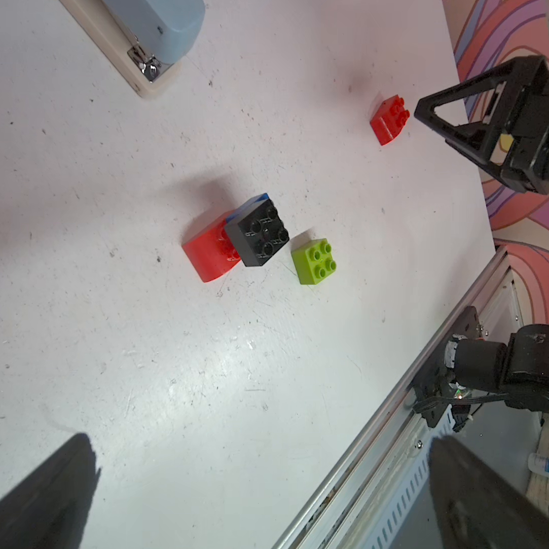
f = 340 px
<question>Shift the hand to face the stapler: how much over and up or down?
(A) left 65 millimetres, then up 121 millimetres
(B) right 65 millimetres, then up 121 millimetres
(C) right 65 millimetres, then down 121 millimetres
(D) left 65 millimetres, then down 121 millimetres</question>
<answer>A</answer>
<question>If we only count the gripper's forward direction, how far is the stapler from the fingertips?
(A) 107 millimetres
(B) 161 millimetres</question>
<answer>B</answer>
